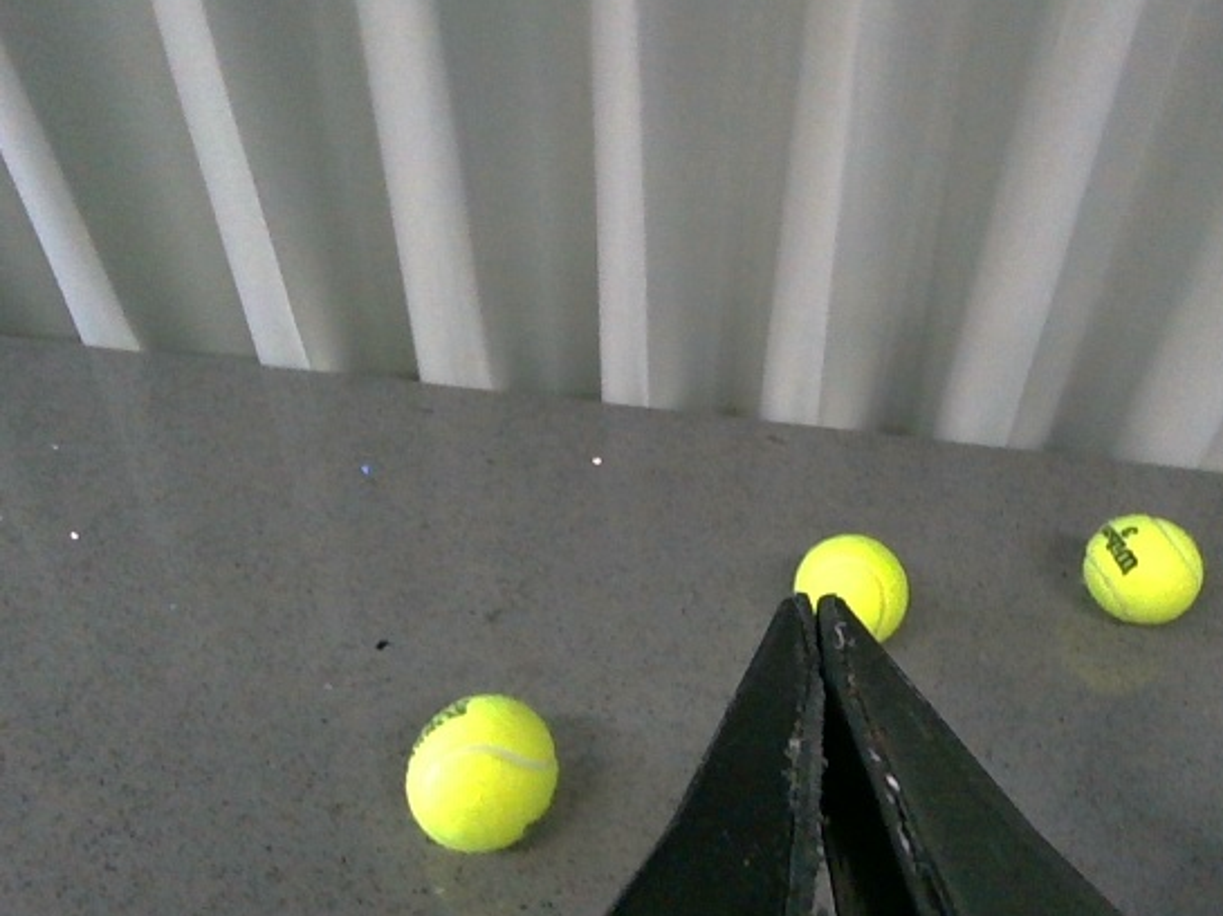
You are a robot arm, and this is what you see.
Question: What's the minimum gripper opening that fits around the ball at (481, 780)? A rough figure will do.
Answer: 7 centimeters.

